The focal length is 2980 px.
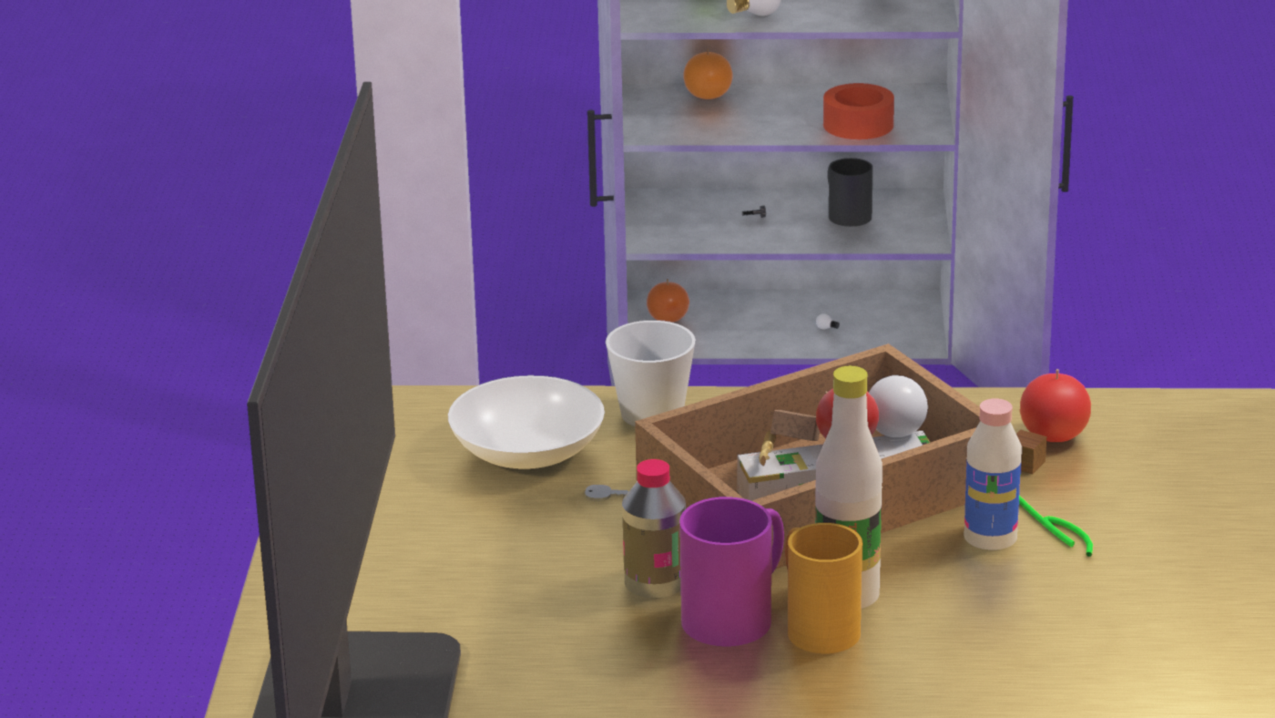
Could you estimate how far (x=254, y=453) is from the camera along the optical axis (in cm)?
216.2

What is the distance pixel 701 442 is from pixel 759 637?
302 mm

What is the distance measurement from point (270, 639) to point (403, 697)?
39.8 centimetres

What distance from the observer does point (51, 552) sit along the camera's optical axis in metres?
4.323

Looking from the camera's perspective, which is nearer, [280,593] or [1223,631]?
[280,593]

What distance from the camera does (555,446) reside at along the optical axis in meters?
2.938

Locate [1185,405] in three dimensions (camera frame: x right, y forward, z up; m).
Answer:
(0.564, 3.074, -0.047)

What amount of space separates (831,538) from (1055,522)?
0.283 metres

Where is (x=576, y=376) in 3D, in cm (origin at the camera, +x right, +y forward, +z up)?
(-9.7, 476.0, -2.8)

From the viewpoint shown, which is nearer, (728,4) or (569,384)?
(569,384)

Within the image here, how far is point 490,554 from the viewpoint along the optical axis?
2845 mm

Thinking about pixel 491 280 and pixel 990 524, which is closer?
pixel 990 524

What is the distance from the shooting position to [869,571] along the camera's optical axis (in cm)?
273.5

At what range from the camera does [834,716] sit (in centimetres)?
259.9

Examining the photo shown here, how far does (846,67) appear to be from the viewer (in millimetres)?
4799

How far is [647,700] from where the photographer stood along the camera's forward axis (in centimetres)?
262.7

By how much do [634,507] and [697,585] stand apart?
0.346 feet
